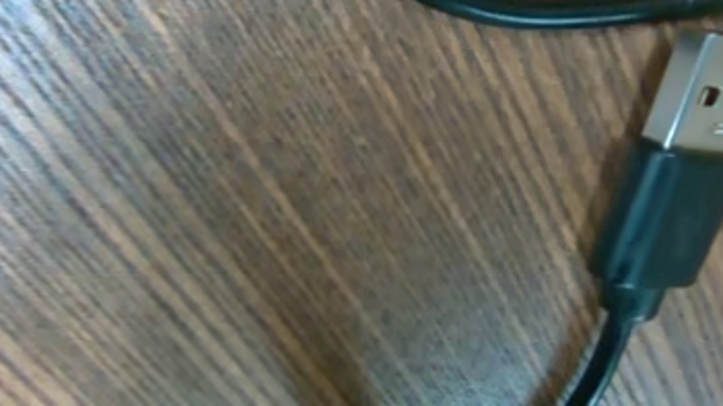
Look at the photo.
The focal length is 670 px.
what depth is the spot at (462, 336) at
~3.6 inches

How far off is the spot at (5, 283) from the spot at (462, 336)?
~2.3 inches

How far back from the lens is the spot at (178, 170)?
~3.1 inches

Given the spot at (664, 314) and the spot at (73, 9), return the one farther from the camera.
the spot at (664, 314)

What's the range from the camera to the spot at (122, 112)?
~3.0 inches

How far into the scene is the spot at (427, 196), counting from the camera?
~3.3 inches

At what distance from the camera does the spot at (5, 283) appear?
~3.2 inches

